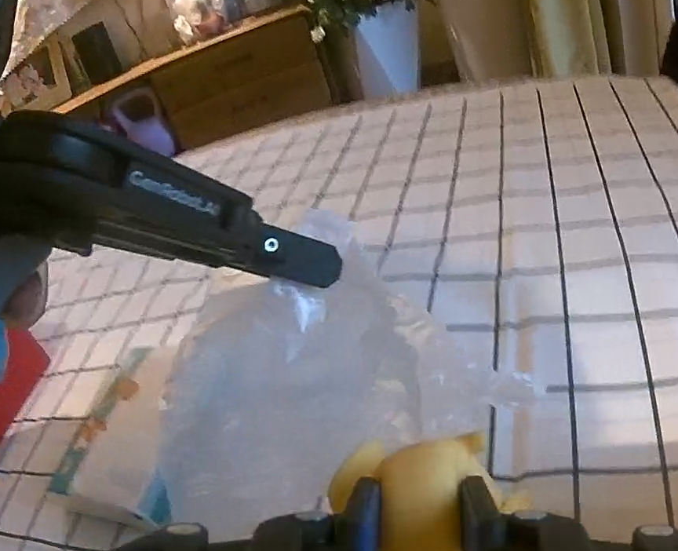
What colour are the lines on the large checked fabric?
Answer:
The lines are dark grey to black.
Judging from the image, how far is the yellow plush toy seen at (424, 525) from the checked bed seen at (592, 257)?
Answer:
I get 0.252 metres.
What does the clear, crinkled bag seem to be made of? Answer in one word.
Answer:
Plastic
Not the pixel distance, the real one: how far is pixel (652, 89) from pixel (118, 485)?
Answer:
Just about 0.558 metres.
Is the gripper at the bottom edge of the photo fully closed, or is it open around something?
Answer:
Open around an object
The checked bed seen at (592, 257) or pixel (245, 55), farther from camera?
Answer:
Pixel (245, 55), I'd say.
